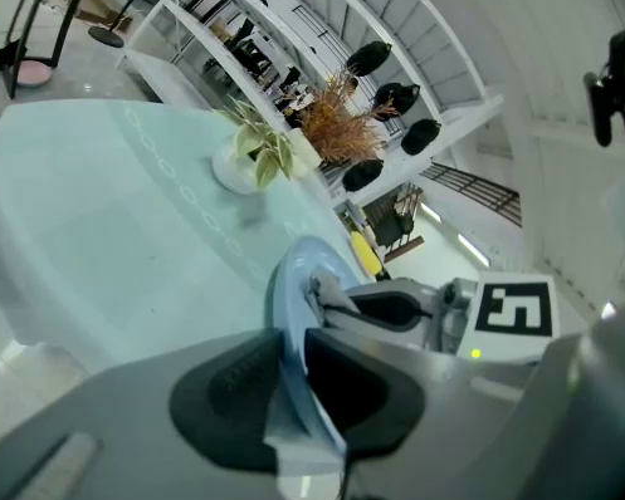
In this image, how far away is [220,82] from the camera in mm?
1653

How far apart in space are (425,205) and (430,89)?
14.989 feet

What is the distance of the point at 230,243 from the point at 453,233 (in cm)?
559.4

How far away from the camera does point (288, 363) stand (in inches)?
4.51

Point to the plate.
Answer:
[293, 292]

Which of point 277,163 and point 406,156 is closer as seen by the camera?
point 277,163

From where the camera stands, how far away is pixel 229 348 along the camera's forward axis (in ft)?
0.258

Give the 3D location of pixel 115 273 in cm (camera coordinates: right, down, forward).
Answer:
(-9.1, 1.3, 6.1)

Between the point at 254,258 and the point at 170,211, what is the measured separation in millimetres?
81

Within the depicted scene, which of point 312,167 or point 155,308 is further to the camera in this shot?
point 312,167

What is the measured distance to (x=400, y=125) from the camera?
4.402ft

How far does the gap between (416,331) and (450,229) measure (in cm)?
557.9

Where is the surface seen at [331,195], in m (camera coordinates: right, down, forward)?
(0.130, -0.364, 1.236)

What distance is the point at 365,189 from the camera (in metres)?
1.378

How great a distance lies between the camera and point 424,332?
148 mm

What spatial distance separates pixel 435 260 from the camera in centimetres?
424.2

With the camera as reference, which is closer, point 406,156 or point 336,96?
point 336,96

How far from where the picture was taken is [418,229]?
5.039 metres
